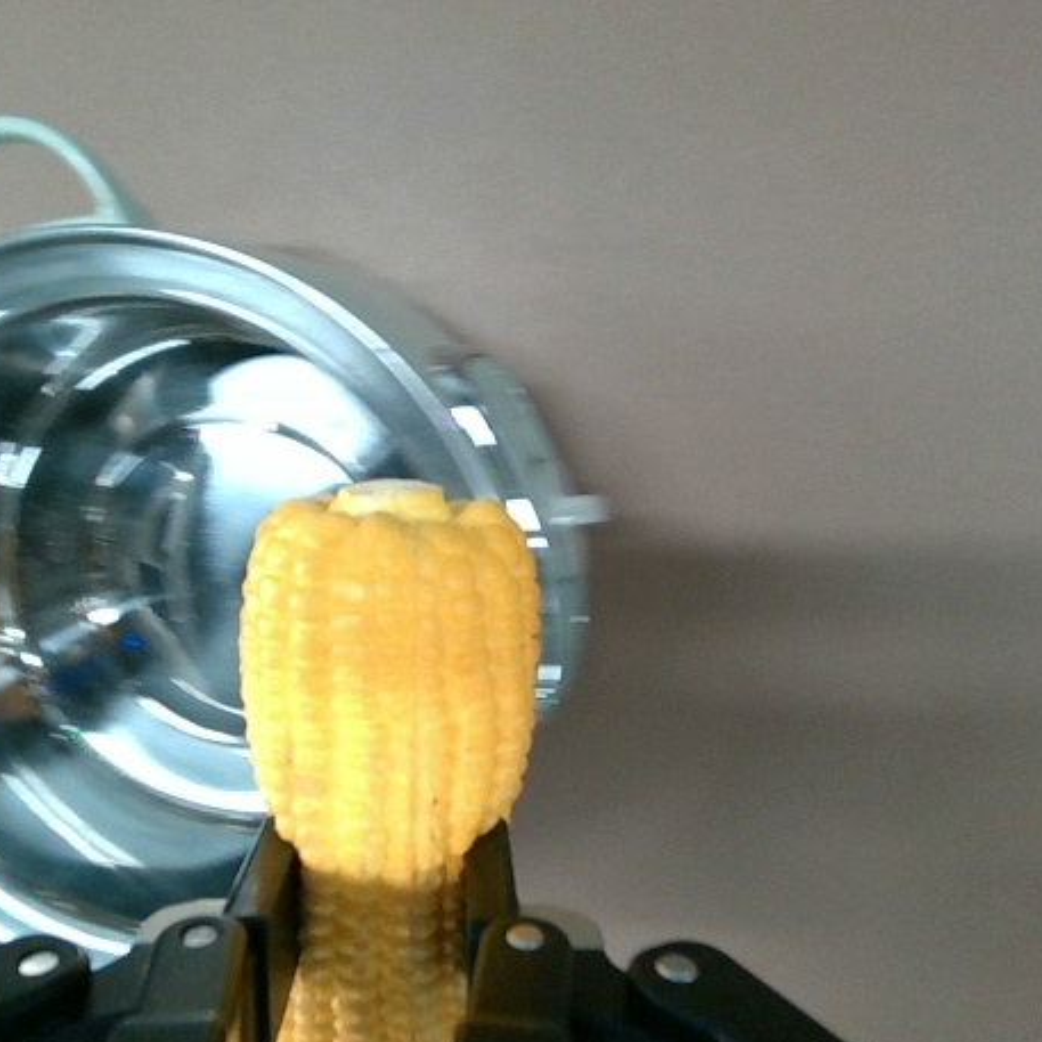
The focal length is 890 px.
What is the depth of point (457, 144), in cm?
34.2
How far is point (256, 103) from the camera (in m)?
0.351
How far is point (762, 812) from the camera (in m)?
0.373
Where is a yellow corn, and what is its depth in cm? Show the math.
Pixel: (388, 687)
Edge pixels: (261, 787), (521, 787)
Span in the image = 521 - 261 = 260 px
Physical span ≈ 4.4 cm
Depth = focal length * physical span / span in the image = 890 * 4.4 / 260 = 15.1 cm
